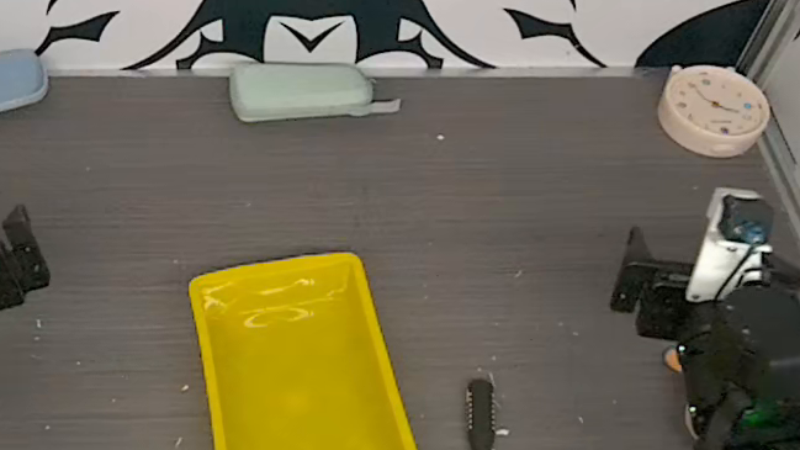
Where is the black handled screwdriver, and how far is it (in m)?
(478, 403), 0.923 m
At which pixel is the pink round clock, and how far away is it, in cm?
(711, 110), 116.5 cm
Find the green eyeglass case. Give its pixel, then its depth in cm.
(258, 94), 117.1 cm
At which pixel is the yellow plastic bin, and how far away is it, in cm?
(305, 409), 93.0 cm
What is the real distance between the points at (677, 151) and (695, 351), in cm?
50.4
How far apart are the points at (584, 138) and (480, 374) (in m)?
0.374
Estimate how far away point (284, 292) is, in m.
1.024
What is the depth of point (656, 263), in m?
0.759
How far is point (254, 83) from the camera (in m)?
1.185
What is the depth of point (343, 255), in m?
0.981
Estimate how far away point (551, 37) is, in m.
1.246
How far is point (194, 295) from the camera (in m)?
0.938
